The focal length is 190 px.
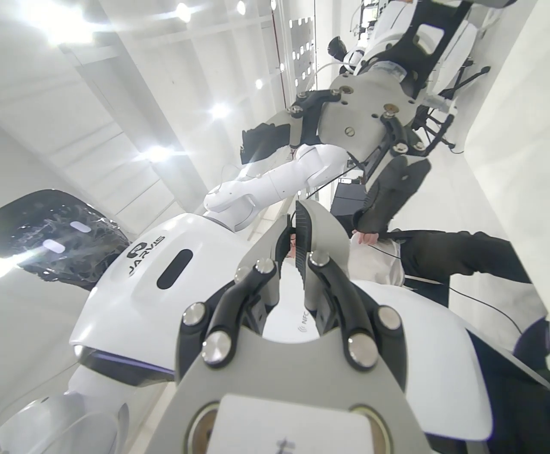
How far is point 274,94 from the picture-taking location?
5538 millimetres

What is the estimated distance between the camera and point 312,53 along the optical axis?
523.1 centimetres

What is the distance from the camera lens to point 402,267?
0.942 meters

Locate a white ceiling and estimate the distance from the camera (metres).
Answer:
[129, 85], 3.175 metres

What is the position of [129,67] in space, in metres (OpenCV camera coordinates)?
(-2.639, -2.345, 3.113)

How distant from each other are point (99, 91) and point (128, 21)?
3.908 ft

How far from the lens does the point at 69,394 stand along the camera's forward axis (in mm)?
276

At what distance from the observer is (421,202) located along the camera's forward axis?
258.8 cm

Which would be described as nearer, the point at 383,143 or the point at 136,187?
the point at 383,143

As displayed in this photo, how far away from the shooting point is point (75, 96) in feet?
8.623

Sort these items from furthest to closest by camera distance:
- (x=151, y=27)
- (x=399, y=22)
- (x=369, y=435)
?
(x=151, y=27), (x=399, y=22), (x=369, y=435)

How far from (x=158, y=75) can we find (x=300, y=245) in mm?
4782

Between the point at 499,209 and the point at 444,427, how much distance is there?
0.299 meters

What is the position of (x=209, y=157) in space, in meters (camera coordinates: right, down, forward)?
(-1.949, -1.305, 4.530)

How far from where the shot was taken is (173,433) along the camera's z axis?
0.045 metres

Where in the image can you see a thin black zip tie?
(330, 182)

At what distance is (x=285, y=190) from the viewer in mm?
511

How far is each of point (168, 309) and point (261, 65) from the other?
6.060m

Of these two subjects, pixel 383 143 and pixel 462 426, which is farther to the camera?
pixel 462 426
